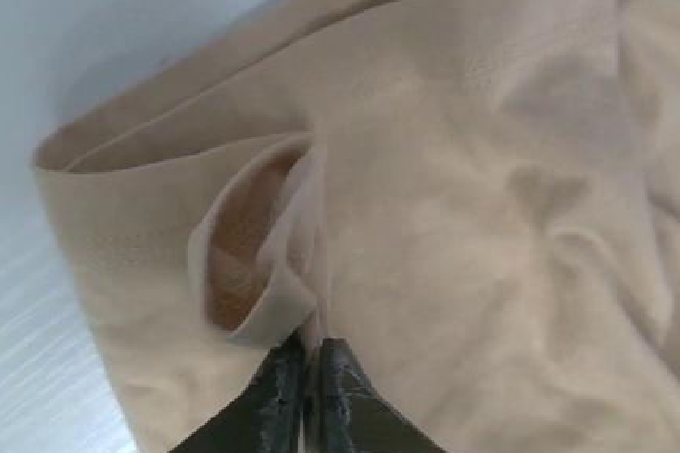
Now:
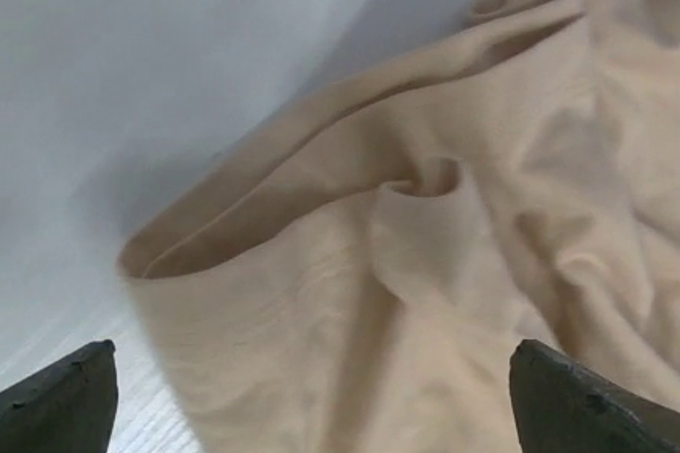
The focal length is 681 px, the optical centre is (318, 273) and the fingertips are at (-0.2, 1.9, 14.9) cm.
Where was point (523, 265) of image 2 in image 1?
[515, 236]
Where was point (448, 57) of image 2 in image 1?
out of view
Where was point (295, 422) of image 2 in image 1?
[201, 363]
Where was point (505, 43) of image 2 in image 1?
out of view
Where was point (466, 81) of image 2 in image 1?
out of view
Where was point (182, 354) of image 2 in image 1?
[80, 258]
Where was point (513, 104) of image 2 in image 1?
[498, 29]
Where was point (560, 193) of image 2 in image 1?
[552, 146]
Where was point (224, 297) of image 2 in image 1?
[127, 200]
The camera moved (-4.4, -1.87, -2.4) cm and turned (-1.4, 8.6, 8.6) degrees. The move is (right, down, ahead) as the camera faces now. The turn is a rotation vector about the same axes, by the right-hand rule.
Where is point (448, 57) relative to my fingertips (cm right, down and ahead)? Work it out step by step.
Same point in image 1: out of view, so can't triangulate
Depth ≈ 18.5 cm
Right of the camera = (x - centre x) × depth / focal length = (448 - 318) × 18.5 / 681 = 3.5 cm
Down from the camera = (y - centre y) × depth / focal length = (57 - 273) × 18.5 / 681 = -5.9 cm
Offset = (right, down, depth) - fingertips = (3.5, -5.9, 18.5) - (-0.2, 1.9, 14.9) = (3.7, -7.8, 3.6) cm
Is that point where the fingertips would close? no
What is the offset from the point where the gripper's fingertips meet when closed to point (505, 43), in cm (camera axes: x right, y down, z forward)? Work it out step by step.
Same point in image 1: out of view, so can't triangulate
Depth ≈ 18.9 cm
Right of the camera = (x - centre x) × depth / focal length = (505 - 318) × 18.9 / 681 = 5.2 cm
Down from the camera = (y - centre y) × depth / focal length = (43 - 273) × 18.9 / 681 = -6.4 cm
Offset = (right, down, depth) - fingertips = (5.2, -6.4, 18.9) - (-0.2, 1.9, 14.9) = (5.4, -8.3, 4.0) cm
Is that point where the fingertips would close? no
